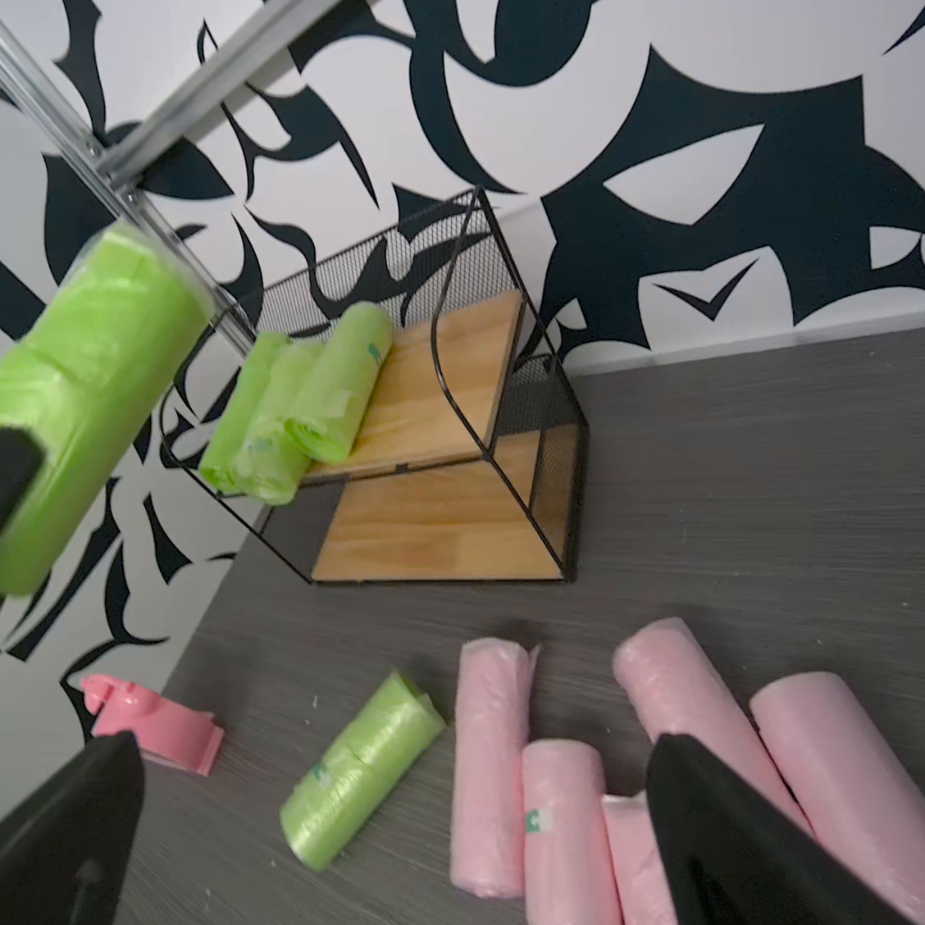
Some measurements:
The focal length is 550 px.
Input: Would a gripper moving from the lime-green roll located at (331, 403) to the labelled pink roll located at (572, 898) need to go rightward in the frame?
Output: yes
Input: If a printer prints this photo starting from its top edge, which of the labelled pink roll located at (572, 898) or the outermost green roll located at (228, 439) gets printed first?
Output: the outermost green roll
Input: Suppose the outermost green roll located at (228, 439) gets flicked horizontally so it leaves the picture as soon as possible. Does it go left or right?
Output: left
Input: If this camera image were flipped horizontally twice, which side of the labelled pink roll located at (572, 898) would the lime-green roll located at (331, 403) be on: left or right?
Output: left
